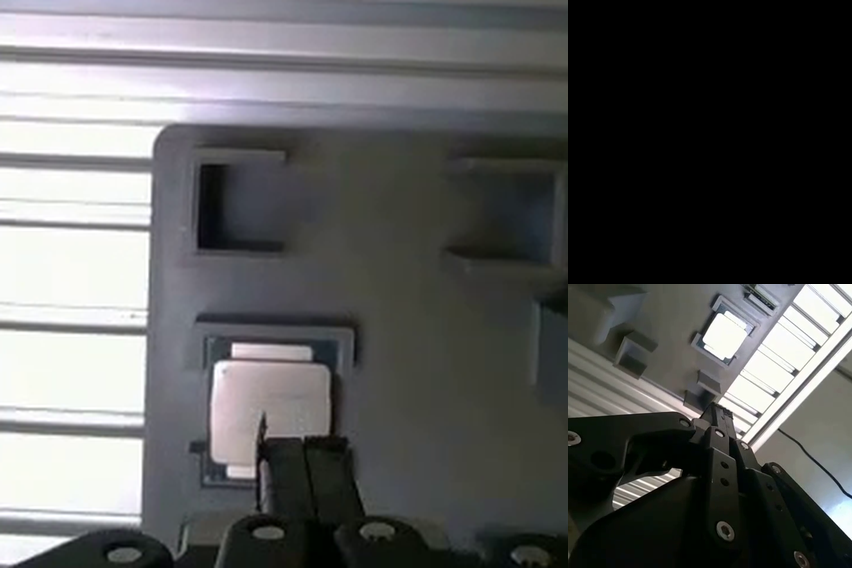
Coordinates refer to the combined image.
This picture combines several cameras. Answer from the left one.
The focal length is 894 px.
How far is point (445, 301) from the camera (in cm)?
32.8
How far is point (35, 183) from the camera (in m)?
0.336
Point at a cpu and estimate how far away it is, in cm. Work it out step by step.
Pixel: (269, 404)
Opposite edges: (208, 412), (332, 412)
Apparent span = 332 - 208 = 124 px
Real span: about 4.4 cm
Depth = focal length * real span / apparent span = 894 * 4.4 / 124 = 31.7 cm
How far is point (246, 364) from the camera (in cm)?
31.5
